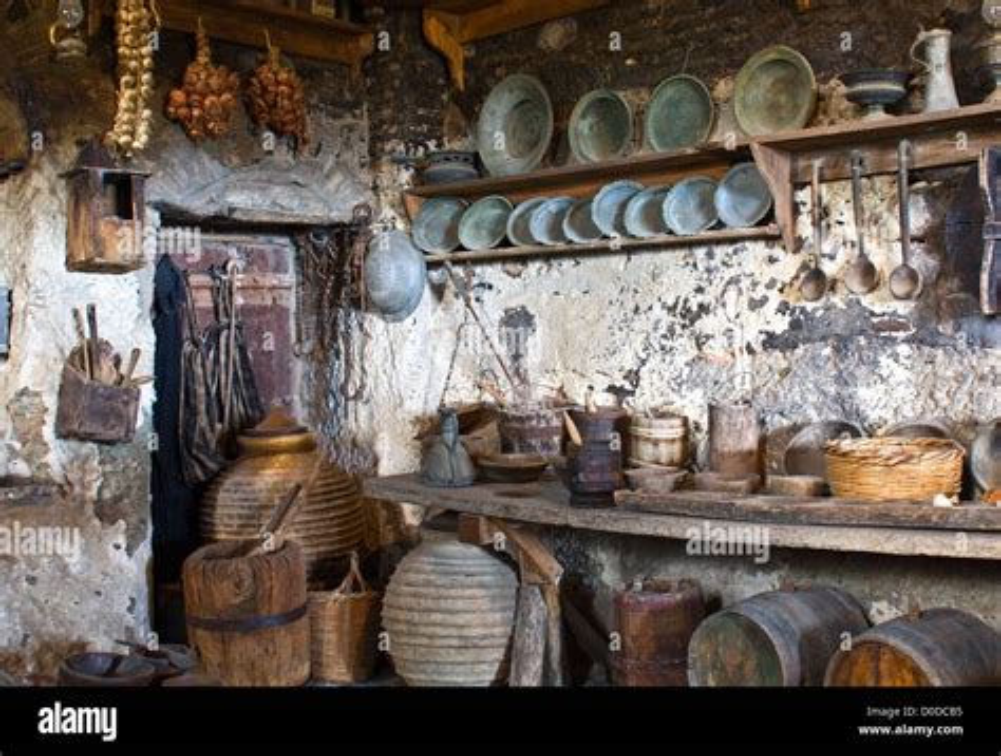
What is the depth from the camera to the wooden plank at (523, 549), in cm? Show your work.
Opposite edges: (490, 520), (559, 583)
Actual size parallel to the image plane: about 35.3 cm
Size in the image = sqrt((559 - 490)^2 + (583 - 520)^2) = 93 px
Focal length: about 1190 px
Distance = focal length * actual size / size in the image = 1190 * 35.3 / 93 = 451.7 cm
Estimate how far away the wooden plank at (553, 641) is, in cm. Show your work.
Opposite edges: (553, 584), (555, 686)
Actual size parallel to the image plane: about 38.5 cm
Size in the image = sqrt((555 - 553)^2 + (686 - 584)^2) = 102 px
Distance = focal length * actual size / size in the image = 1190 * 38.5 / 102 = 449.2 cm
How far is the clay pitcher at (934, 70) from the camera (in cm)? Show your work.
Opposite edges: (929, 29), (938, 111)
Actual size parallel to the image plane: about 28.2 cm
Size in the image = sqrt((938 - 929)^2 + (111 - 29)^2) = 82 px
Distance = focal length * actual size / size in the image = 1190 * 28.2 / 82 = 409.2 cm
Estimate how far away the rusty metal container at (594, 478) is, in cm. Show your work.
Opposite edges: (594, 440), (594, 507)
Actual size parallel to the image plane: about 24.4 cm
Size in the image = 507 - 440 = 67 px
Distance = focal length * actual size / size in the image = 1190 * 24.4 / 67 = 433.4 cm
